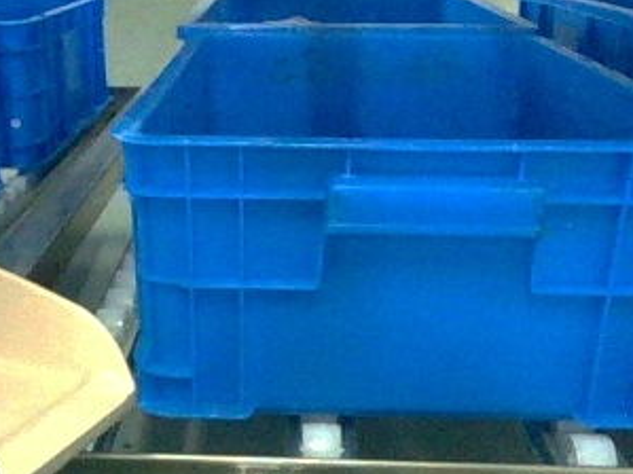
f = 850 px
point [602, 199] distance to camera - 0.428 metres
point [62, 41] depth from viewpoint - 0.967 metres
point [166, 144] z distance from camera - 0.409 metres
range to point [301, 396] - 0.477 metres
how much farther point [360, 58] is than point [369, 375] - 0.382 metres
